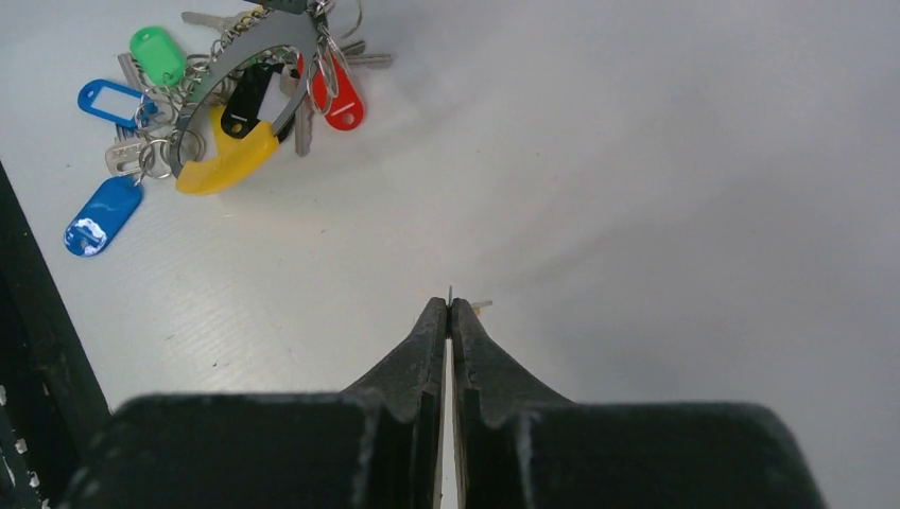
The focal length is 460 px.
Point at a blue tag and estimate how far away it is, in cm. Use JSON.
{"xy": [91, 230], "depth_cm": 24.2}
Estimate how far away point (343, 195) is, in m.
0.251
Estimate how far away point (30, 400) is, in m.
0.234
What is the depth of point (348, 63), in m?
0.268
